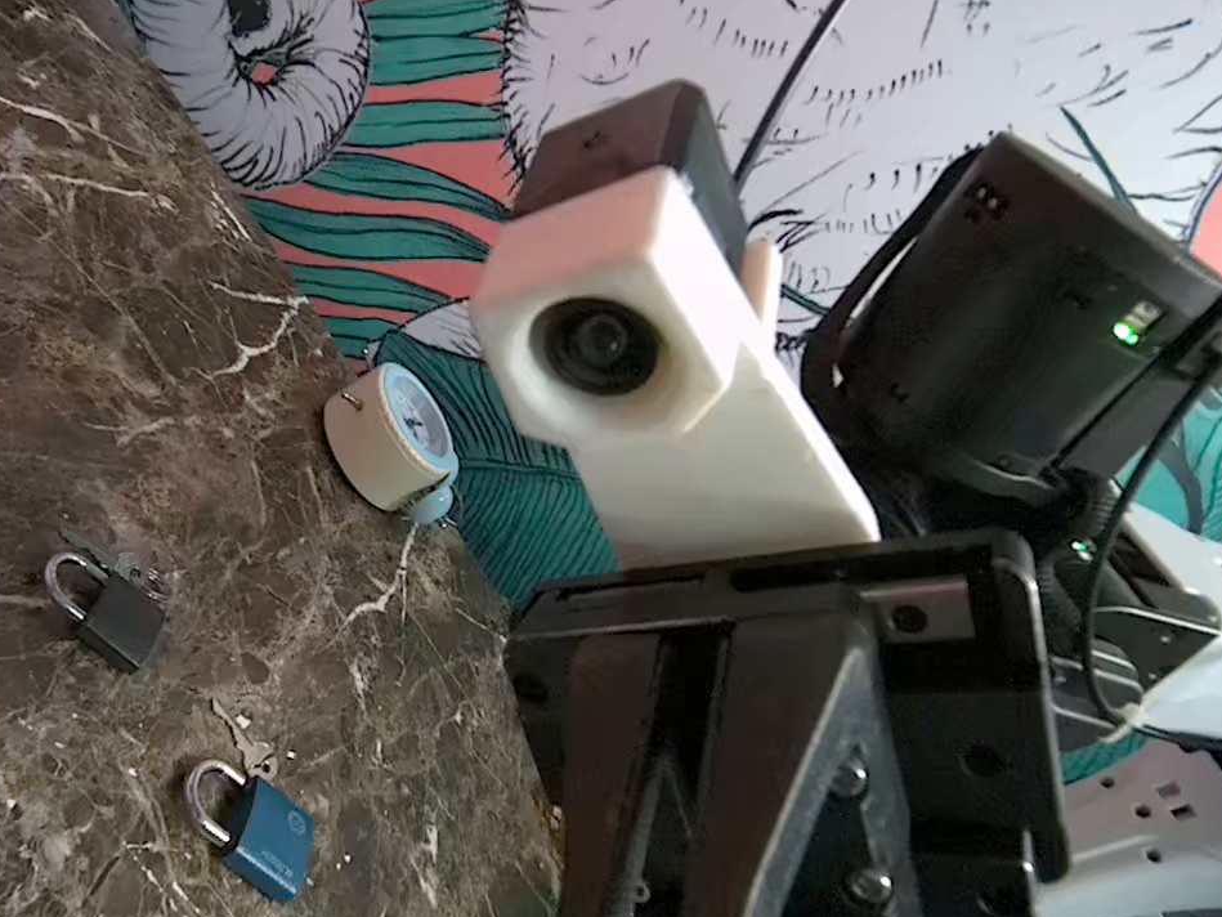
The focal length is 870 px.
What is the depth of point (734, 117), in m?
0.626
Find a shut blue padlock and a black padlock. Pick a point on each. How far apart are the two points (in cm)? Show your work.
Shut blue padlock: pixel (260, 835), depth ≈ 35.6 cm
Black padlock: pixel (112, 612), depth ≈ 34.9 cm
Offset in the image plane ≈ 10.3 cm
Depth offset = 35.6 − 34.9 = 0.7 cm
Straight-line distance = √(offset in the image plane² + depth offset²) = √(10.3² + 0.7²) = 10.3 cm
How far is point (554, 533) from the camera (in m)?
0.751
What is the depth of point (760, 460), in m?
0.153
